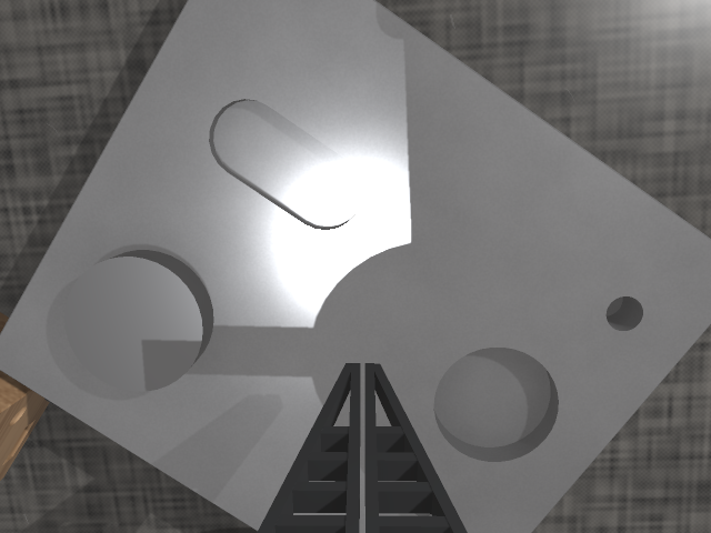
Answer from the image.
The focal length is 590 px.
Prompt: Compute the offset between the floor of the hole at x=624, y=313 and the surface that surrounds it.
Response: About 1.6 centimeters

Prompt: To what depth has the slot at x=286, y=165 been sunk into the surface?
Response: About 0.5 centimeters

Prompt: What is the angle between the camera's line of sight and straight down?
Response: About 12°

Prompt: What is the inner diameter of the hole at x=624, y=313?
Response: About 1.1 centimeters

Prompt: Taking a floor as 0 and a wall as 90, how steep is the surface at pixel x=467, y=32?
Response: About 0°

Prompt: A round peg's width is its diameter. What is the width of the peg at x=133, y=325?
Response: About 4.3 centimeters

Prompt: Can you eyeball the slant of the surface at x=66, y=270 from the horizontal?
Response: About 0°

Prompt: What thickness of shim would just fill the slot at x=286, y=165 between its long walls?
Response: About 2.4 centimeters

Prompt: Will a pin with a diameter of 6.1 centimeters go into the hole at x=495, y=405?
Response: Nope

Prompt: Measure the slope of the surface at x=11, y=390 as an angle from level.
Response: About 90°

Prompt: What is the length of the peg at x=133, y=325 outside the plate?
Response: About 1.2 centimeters

